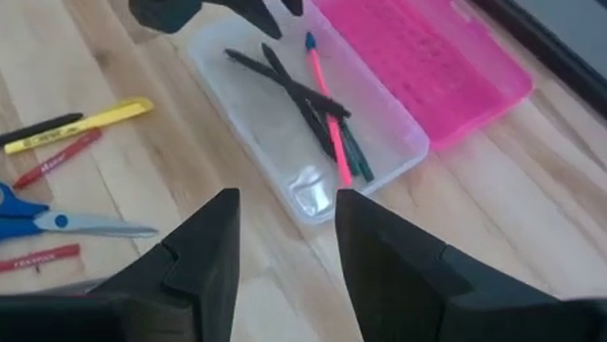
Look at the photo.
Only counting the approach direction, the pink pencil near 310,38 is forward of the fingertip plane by 359 mm.
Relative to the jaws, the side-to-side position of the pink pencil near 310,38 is 54 mm right.
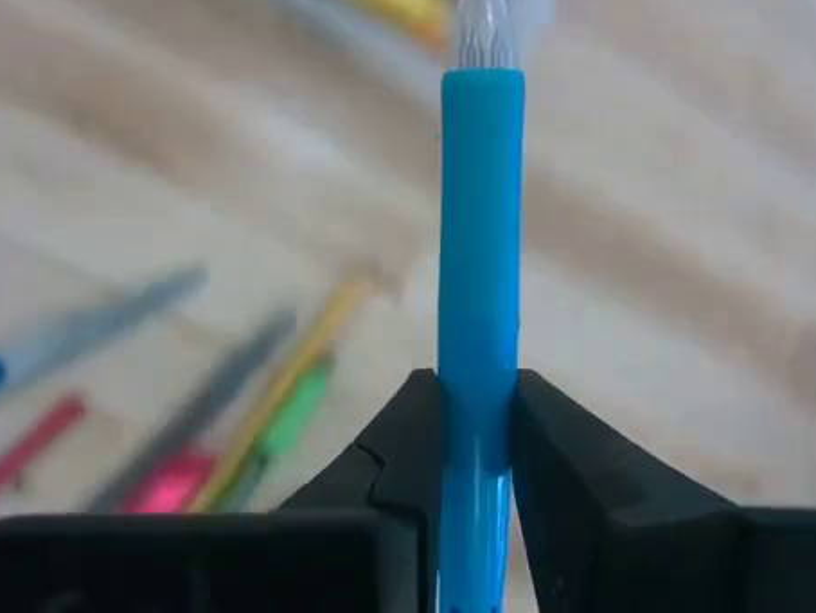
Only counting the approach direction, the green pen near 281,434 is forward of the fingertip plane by 95 mm.
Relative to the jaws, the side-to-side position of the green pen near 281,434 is 61 mm left.
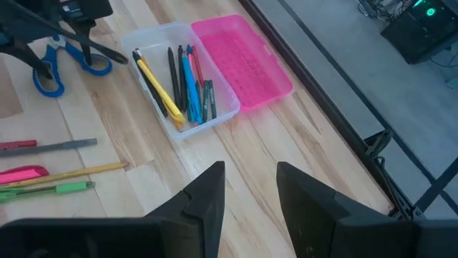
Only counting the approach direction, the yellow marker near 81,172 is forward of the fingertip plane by 186 mm.
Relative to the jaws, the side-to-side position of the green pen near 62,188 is 231 mm left.
